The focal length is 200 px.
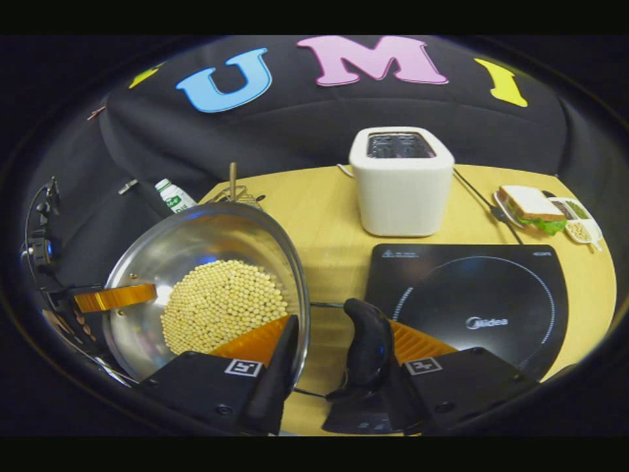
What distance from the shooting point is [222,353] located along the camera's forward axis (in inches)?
3.04

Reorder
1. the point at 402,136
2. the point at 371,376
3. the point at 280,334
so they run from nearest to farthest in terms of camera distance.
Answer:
the point at 371,376 → the point at 280,334 → the point at 402,136

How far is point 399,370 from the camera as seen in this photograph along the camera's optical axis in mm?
61

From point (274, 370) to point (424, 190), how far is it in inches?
9.08

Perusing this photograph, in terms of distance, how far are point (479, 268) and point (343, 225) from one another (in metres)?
0.252

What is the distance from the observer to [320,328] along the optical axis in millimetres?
225

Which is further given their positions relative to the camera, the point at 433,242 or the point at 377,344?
the point at 433,242

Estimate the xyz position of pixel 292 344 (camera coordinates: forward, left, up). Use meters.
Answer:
(0.097, 0.014, -0.070)

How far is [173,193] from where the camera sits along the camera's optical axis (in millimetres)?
344

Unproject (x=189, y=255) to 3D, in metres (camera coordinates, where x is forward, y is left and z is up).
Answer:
(0.220, 0.167, -0.025)

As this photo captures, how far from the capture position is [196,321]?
172mm

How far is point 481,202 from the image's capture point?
0.891 ft

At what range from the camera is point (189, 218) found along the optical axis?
0.199 meters

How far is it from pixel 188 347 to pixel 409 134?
0.455 m

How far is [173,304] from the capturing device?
19.0 centimetres

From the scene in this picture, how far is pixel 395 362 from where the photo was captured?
69 millimetres

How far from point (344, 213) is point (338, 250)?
0.334 ft

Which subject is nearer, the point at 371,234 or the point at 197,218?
the point at 197,218

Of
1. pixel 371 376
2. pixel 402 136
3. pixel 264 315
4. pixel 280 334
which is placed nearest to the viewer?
pixel 371 376

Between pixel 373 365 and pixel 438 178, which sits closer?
pixel 373 365

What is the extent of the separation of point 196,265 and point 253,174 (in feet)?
2.041

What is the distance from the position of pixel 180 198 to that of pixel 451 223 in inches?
21.68

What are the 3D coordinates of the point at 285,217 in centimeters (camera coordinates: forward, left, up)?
(44.0, 6.5, 4.6)
